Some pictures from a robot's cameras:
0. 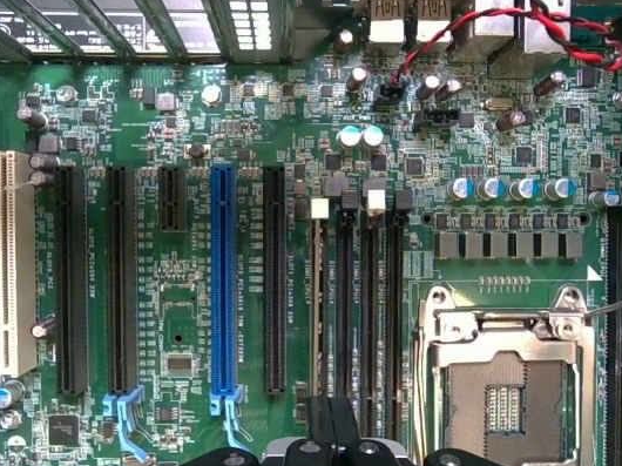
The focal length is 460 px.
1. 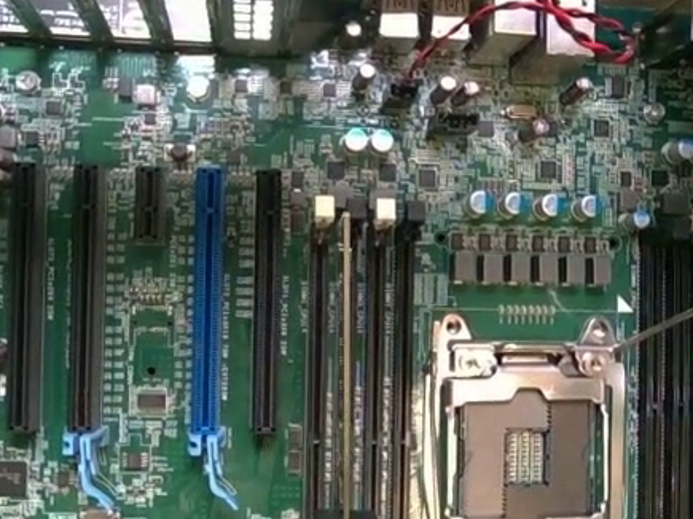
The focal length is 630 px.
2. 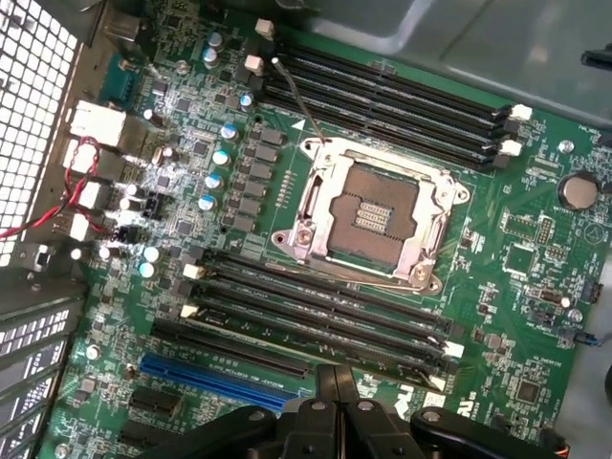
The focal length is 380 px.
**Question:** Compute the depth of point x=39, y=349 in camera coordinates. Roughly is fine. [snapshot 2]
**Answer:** The camera is 185 mm from point x=39, y=349.

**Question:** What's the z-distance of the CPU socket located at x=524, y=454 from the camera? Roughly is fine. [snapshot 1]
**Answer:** Somewhere near 231 mm.

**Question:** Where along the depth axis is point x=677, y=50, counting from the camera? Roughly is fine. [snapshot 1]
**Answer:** It's roughly 236 mm from the lens.

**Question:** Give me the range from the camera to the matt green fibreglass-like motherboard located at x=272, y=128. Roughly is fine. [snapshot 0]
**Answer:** The depth is 190 mm.

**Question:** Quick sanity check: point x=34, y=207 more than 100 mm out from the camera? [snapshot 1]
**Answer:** Yes

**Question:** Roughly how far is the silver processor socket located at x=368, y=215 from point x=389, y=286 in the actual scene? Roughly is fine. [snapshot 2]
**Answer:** roughly 43 mm

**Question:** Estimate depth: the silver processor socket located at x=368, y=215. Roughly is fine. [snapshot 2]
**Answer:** The silver processor socket located at x=368, y=215 sits about 220 mm away.

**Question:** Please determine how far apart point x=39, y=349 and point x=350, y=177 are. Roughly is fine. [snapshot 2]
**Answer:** I'd say 185 mm.

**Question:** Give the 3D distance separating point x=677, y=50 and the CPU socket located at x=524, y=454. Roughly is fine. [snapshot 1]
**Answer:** I'd say 156 mm.

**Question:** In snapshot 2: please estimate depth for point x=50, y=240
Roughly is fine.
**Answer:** 196 mm.

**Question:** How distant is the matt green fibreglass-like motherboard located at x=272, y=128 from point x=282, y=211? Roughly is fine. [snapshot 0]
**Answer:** 35 mm

